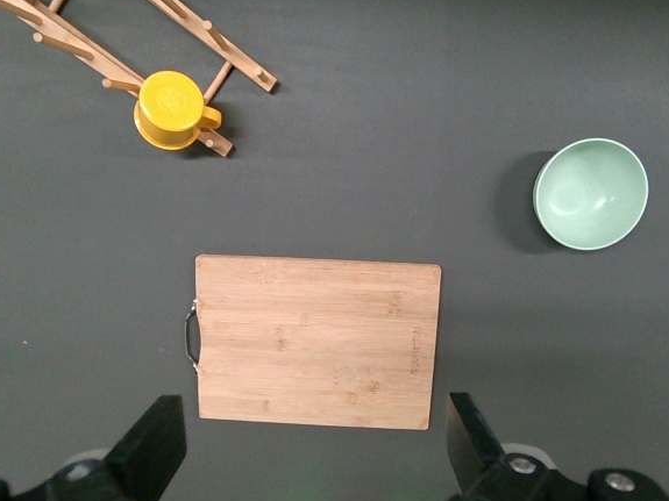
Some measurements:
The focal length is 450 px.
Tell me how far it is between the board @ (317, 341) and pixel (583, 310). (Unit: cm)
37.0 cm

How far from the camera would you say the board @ (317, 341) is? (Unit: cm)
62.3 cm

So how far away from us is pixel (583, 310) in this picture? (Unit: cm)
61.1 cm

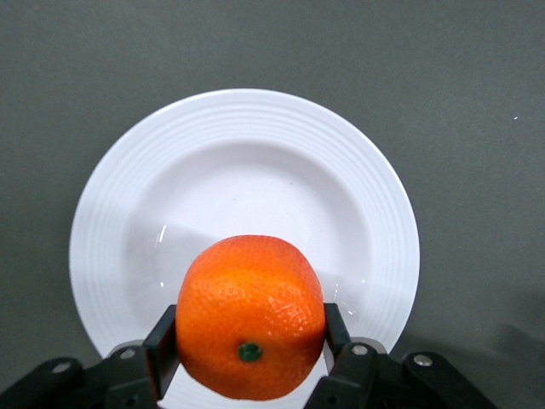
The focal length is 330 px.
Tell me how far it is between the plate @ (136, 213) and the orange @ (252, 328). (Unit: cm)
12.9 cm

How far from the camera would you say the orange @ (252, 328) is? (Unit: cm)
11.8 cm

So how far away from us is the plate @ (136, 213) in this picture? (Unit: cm)
21.1 cm

